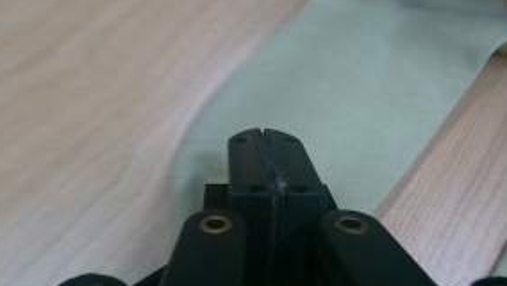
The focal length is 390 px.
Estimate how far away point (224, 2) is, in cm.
18.3
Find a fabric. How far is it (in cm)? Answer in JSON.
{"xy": [354, 83], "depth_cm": 15.4}
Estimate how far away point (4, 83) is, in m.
0.162
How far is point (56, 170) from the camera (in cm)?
14.4
